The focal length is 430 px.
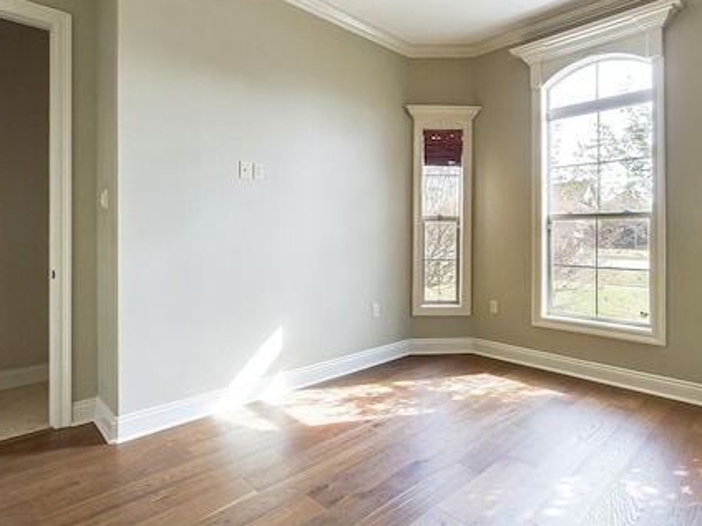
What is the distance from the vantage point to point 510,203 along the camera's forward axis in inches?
142

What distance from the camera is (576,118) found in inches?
125

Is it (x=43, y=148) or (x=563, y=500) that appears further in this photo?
(x=43, y=148)

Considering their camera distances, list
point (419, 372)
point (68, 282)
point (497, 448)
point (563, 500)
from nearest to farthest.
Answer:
point (563, 500) < point (497, 448) < point (68, 282) < point (419, 372)

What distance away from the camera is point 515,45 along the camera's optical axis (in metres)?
3.46

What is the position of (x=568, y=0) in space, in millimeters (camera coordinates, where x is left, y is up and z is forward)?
(-1622, 1952, 2918)

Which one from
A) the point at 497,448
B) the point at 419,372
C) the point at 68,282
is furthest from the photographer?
the point at 419,372

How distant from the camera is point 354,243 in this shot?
3.58 m

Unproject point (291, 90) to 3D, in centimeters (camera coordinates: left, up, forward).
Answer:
(41, 124, 309)

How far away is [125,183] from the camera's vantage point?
2.45 meters

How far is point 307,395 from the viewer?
3.10 metres

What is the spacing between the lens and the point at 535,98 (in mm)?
3348

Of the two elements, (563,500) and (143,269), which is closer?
(563,500)

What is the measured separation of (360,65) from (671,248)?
2.73 meters

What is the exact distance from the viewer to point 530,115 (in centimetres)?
340

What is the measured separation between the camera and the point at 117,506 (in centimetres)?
195

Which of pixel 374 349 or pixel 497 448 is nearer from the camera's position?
pixel 497 448

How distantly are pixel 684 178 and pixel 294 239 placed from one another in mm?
2707

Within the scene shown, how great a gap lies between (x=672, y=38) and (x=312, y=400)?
345cm

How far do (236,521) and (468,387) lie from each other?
1836 mm

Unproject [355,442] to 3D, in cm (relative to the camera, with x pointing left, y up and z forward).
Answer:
(-5, -95, 237)

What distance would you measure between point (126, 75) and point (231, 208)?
2.95 feet

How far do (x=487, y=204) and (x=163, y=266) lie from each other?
2635 mm
